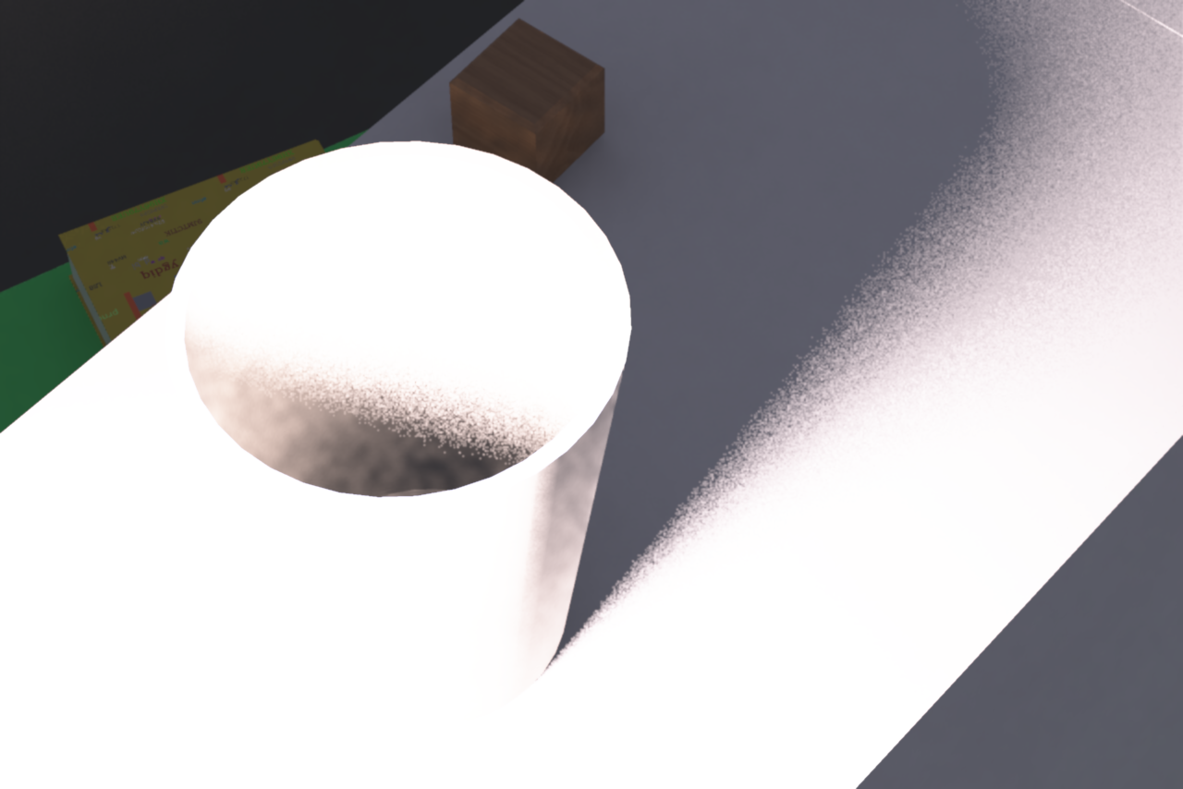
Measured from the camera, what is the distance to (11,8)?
1694 mm

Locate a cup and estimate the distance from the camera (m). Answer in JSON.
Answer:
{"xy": [406, 389], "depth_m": 0.545}

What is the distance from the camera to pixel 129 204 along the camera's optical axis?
1876 mm

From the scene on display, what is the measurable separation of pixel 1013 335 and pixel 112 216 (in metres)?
0.792

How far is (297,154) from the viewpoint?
134.3 centimetres

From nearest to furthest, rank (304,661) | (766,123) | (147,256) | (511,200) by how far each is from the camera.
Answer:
(511,200) < (304,661) < (766,123) < (147,256)

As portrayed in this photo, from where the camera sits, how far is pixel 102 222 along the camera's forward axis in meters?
1.320

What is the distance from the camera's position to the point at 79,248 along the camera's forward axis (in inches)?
51.62

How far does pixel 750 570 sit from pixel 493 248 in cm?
8.9

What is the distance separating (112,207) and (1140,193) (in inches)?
52.21

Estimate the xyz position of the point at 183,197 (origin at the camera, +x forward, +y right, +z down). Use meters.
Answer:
(1.328, -0.185, -0.089)

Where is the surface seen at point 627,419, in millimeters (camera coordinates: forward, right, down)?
(580, 7, 5)

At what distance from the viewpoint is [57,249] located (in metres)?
1.871

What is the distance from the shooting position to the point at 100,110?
179.7 centimetres

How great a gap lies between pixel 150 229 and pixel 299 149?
0.262ft

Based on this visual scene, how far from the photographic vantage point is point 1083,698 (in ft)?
2.110

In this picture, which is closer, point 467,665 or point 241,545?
point 467,665

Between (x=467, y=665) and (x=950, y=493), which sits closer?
(x=467, y=665)
